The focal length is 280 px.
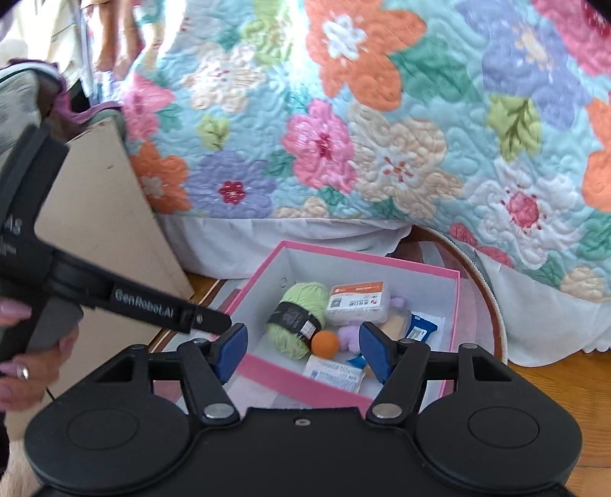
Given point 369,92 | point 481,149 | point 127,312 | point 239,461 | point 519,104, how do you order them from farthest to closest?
point 369,92
point 481,149
point 519,104
point 127,312
point 239,461

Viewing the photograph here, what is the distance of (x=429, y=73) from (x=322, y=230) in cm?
33.2

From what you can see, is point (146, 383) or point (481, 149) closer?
point (146, 383)

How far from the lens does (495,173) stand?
23.5cm

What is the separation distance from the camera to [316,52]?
0.293 metres

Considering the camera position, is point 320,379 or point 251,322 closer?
point 320,379

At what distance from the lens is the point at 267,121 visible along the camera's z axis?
0.426m

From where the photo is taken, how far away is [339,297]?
410 mm

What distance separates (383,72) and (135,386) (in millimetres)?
315

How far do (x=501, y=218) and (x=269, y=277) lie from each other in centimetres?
34.4

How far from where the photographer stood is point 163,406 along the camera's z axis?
0.055 m

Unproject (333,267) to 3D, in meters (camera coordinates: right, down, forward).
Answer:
(0.050, 0.005, 0.452)

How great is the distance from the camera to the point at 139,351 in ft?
0.264

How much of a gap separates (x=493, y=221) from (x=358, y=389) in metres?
0.271

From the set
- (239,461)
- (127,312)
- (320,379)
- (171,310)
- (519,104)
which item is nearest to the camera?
(239,461)

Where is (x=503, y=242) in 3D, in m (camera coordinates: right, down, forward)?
(0.240, -0.026, 0.278)

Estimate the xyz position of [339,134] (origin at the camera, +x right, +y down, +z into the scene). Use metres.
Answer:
(0.050, -0.175, 0.353)

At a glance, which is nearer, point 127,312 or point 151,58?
point 127,312

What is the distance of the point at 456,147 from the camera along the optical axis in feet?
0.807

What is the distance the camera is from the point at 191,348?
9.0cm

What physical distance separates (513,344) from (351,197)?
33.7 centimetres

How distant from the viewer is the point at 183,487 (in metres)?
0.034

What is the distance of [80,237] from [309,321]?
367 millimetres
